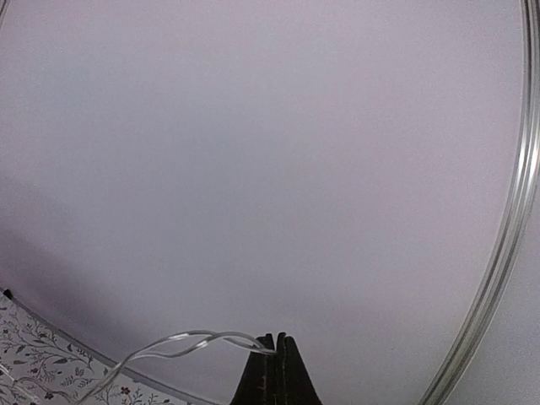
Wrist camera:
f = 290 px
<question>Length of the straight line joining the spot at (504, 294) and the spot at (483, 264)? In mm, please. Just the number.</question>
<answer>60</answer>
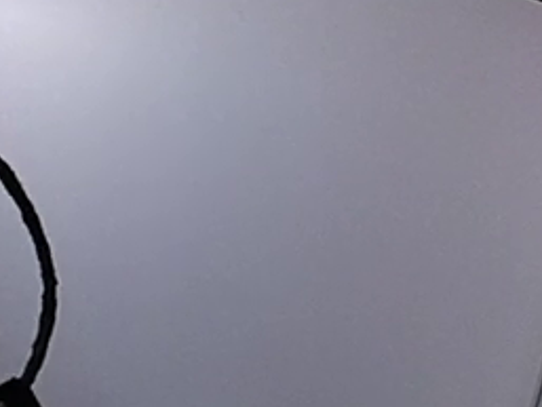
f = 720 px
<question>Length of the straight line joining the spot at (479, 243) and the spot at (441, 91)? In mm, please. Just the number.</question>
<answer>211</answer>
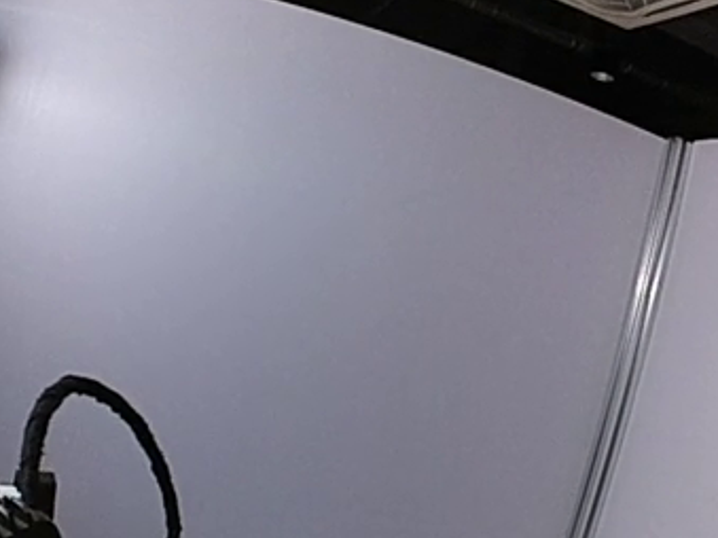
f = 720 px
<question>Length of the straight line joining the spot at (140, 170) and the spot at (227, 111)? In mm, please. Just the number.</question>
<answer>123</answer>
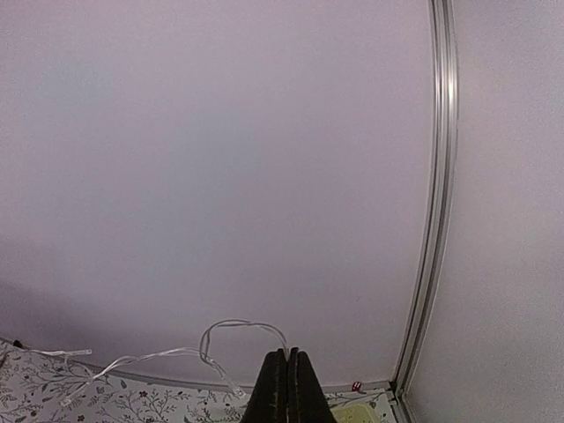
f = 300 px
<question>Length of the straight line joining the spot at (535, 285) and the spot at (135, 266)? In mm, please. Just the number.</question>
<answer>600</answer>
